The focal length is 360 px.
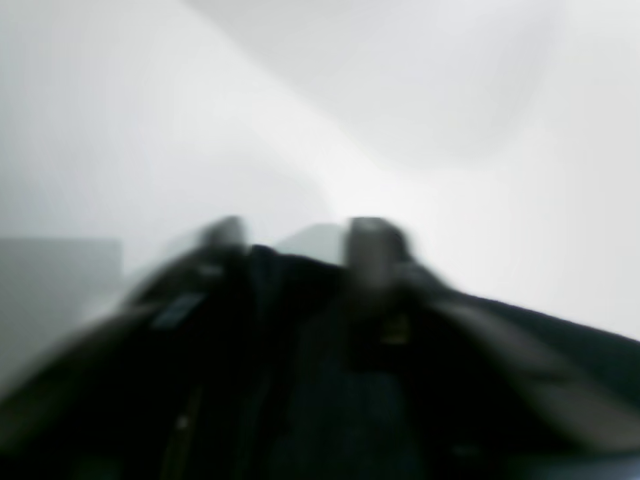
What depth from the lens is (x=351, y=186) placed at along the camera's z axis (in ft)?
0.400

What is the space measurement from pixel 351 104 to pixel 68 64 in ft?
0.294

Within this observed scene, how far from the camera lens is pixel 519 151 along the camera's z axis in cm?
13.3

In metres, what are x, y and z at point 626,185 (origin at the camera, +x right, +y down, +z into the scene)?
(0.115, -0.020, 0.140)

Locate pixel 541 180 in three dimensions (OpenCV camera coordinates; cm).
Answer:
(7.9, -2.1, 13.4)

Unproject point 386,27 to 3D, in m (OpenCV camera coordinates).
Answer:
(0.023, -0.073, 0.127)

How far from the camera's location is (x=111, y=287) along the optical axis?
0.107m

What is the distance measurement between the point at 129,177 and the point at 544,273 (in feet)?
0.474

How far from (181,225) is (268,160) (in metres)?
0.034

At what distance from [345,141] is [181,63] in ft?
0.190

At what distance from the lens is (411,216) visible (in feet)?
0.411

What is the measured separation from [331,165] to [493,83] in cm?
6.7

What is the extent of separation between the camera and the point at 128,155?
0.358 ft

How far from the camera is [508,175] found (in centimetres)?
13.2

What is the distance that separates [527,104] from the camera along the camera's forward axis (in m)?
0.135

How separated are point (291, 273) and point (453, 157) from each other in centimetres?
7.0

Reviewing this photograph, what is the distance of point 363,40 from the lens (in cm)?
12.5

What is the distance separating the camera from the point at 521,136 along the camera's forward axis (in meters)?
0.134
